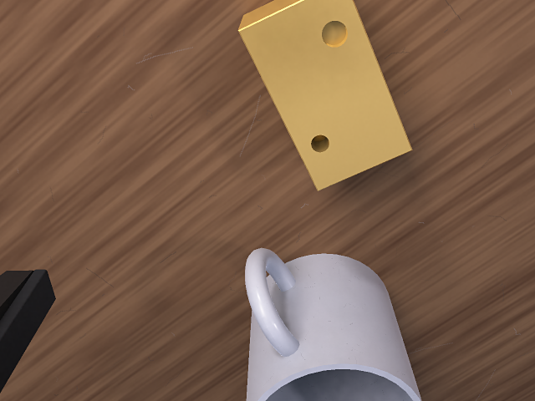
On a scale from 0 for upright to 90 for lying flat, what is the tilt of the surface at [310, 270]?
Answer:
Approximately 0 deg
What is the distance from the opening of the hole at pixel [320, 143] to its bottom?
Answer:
Approximately 1.3 centimetres
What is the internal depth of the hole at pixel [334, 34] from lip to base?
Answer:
Approximately 0.5 centimetres
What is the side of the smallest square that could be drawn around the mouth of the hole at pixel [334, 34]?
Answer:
Approximately 1.0 centimetres
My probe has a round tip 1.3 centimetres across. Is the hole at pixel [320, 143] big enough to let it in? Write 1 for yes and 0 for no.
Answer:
0
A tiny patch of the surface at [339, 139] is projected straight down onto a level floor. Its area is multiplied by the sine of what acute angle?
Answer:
Approximately 90 deg
